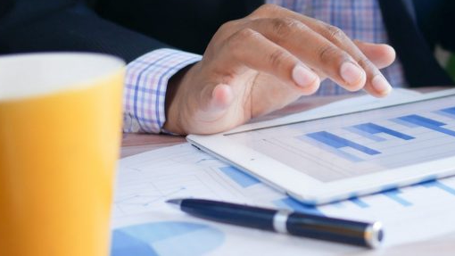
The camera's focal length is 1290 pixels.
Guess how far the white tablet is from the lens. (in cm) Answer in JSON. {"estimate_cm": 78}
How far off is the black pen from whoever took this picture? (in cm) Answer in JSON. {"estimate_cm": 64}
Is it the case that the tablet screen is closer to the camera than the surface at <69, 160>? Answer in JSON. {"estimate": false}
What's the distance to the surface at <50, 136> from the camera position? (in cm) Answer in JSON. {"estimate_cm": 56}
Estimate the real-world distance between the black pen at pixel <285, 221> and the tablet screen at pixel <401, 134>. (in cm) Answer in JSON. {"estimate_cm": 17}
